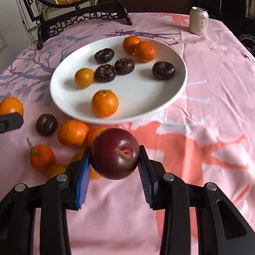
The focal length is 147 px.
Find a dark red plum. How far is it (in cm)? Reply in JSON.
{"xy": [115, 153], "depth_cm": 9.5}
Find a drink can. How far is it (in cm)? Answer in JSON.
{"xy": [199, 21], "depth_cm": 33.7}
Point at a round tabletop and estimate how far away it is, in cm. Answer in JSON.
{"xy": [225, 104], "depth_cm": 20.0}
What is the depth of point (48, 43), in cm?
51.8
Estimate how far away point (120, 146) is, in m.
0.098
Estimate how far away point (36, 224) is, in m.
0.131
